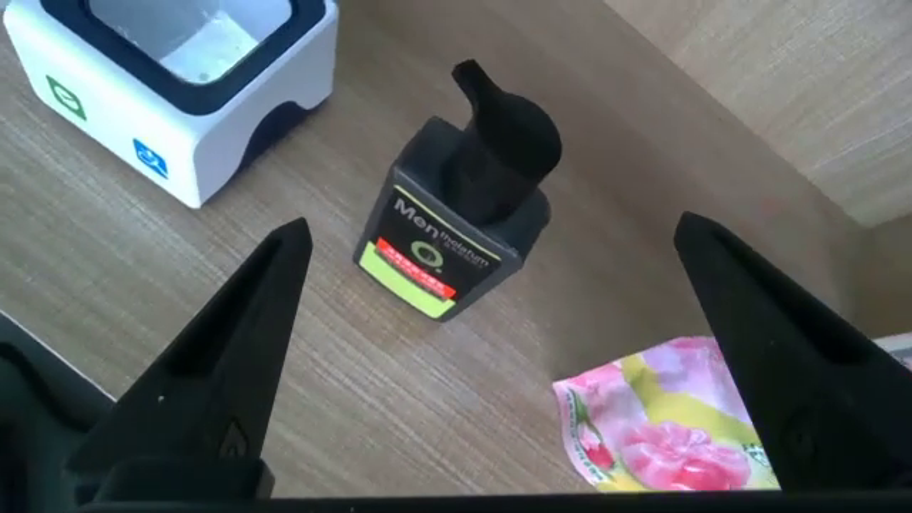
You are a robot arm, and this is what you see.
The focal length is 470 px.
Would a robot that believes the bottle at (456, 214) is further left than the pouch in this view be mistaken? Answer in JSON. Answer: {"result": "no"}
In image pixel coordinates, with x growing rightward, does the pouch have a smaller x value than the bottle at (456, 214)? Answer in JSON. Answer: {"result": "no"}
